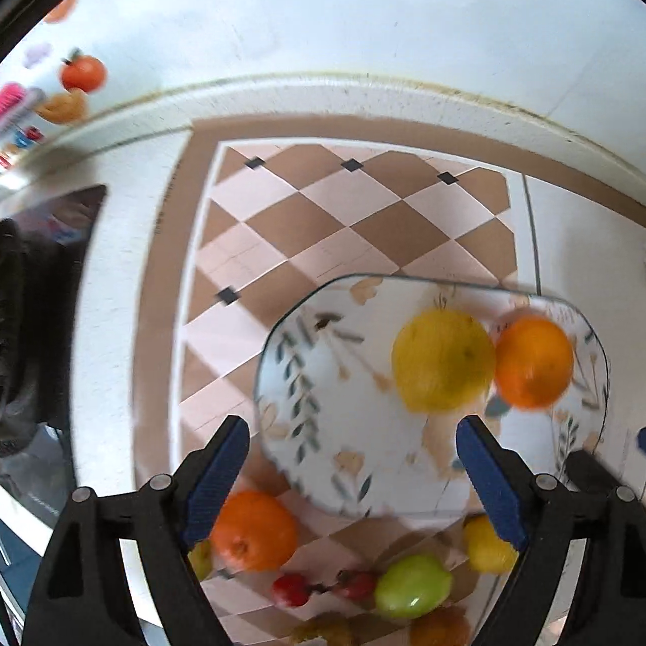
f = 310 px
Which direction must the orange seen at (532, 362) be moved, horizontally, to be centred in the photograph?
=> left
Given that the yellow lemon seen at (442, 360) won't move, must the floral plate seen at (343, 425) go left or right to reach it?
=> right
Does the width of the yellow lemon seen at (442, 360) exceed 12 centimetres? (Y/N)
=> N
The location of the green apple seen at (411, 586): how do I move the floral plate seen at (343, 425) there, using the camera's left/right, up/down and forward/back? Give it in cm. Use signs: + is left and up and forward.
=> -4.7, -11.3, -4.4
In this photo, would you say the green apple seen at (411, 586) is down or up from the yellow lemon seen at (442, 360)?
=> down
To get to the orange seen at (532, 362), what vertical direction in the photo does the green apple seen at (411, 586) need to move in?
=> up
